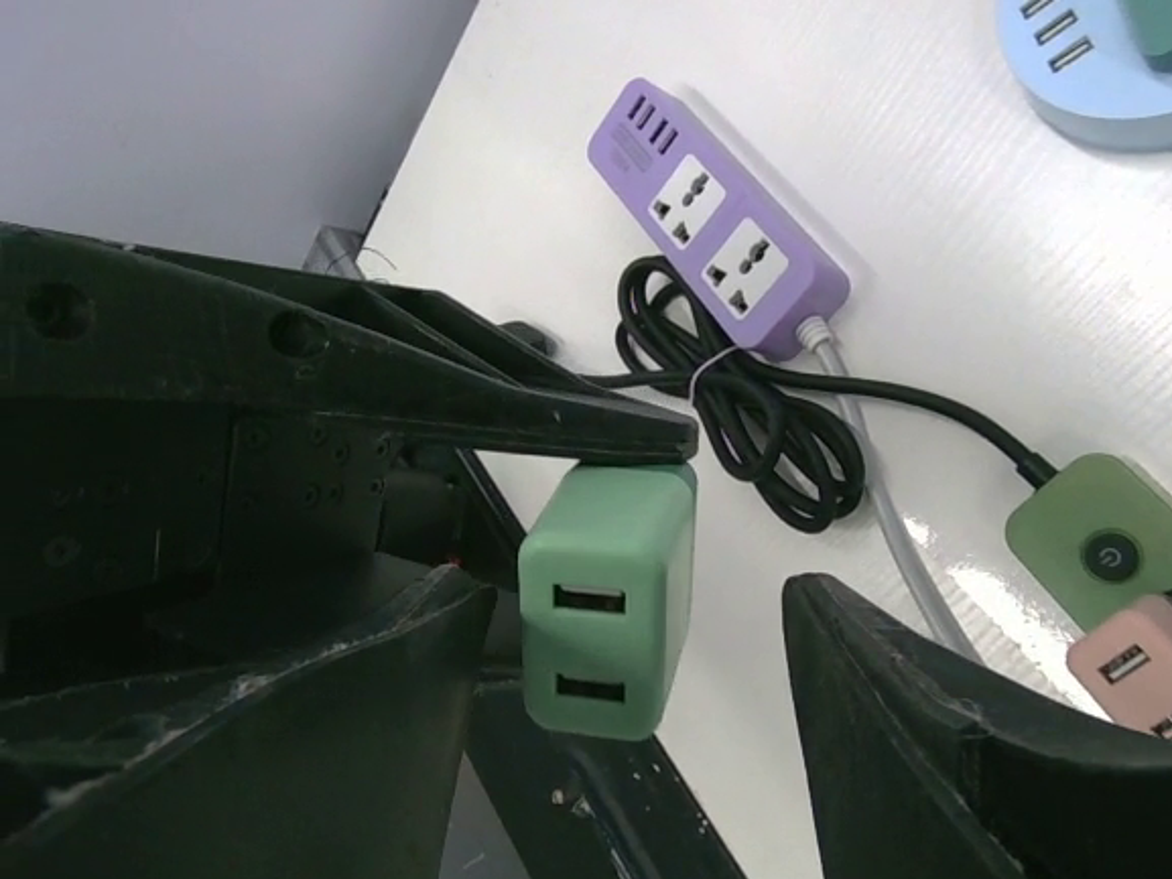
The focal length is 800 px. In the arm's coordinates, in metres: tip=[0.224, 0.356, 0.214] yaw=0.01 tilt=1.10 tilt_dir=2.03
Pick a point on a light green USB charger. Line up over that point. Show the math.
Light green USB charger: at (606, 557)
Spot straight below the gripper: (631, 580)
Error right in the image ≈ 0.011 m (measured parallel to the ground, though from here the point appears left of the landing spot)
Error up in the image ≈ 0.005 m
Image right, in the arm's axes = (cos(yaw), sin(yaw)) = (cos(0.01), sin(0.01)) = (1.000, 0.010)
Image up, in the arm's axes = (-sin(yaw), cos(yaw)) = (-0.010, 1.000)
Move = error right × image right + error up × image up = 0.011 × (1.000, 0.010) + 0.005 × (-0.010, 1.000) = (0.011, 0.005) m
New position = tip + move = (0.224, 0.356) + (0.011, 0.005) = (0.235, 0.361) m
Distance to move = √(0.011² + 0.005²) = 0.012 m
Lined up before moving (within 0.02 m)? 0.012 < 0.02, so yes
